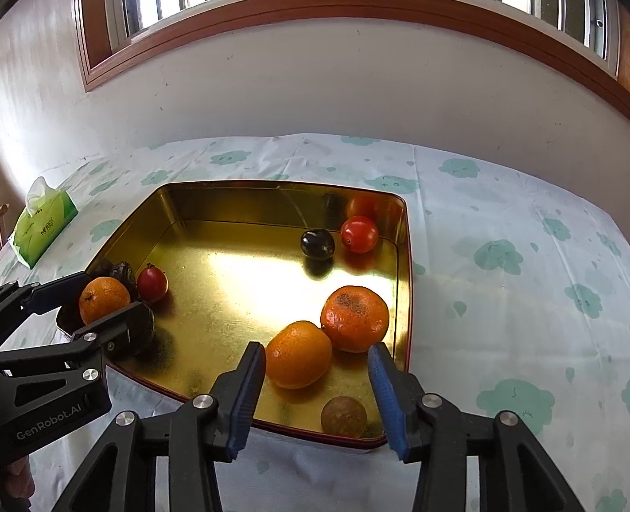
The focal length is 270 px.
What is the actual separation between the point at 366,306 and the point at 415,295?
0.063 m

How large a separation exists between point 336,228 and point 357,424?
0.544 ft

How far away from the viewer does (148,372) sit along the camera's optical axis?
15.6 cm

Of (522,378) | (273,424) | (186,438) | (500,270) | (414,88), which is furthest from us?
(414,88)

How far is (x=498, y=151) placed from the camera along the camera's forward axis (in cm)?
44.0

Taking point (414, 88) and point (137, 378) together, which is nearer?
point (137, 378)

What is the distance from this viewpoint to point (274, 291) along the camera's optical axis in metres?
0.204

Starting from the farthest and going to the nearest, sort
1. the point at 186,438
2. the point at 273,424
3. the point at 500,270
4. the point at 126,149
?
the point at 126,149
the point at 500,270
the point at 273,424
the point at 186,438

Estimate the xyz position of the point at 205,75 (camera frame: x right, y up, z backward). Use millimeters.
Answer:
(-247, 418, -487)

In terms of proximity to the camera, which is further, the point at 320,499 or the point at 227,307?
the point at 227,307

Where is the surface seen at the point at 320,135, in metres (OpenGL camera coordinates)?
(0.009, 0.194, -0.408)

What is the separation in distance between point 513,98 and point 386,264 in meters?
0.473

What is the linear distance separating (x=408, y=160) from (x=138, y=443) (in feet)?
1.313

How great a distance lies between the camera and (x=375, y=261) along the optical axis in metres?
0.221

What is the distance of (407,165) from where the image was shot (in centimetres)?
34.4

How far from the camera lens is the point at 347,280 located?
20.9cm

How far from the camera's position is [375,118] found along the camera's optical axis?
1.582 ft

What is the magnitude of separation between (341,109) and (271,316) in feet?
1.501

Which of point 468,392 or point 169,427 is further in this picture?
point 468,392

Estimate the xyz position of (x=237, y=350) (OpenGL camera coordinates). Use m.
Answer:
(-0.053, -0.063, -0.170)

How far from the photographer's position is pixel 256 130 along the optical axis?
1.846ft

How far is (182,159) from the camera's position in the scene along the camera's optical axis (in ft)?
1.335

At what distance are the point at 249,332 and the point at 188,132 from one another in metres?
0.628
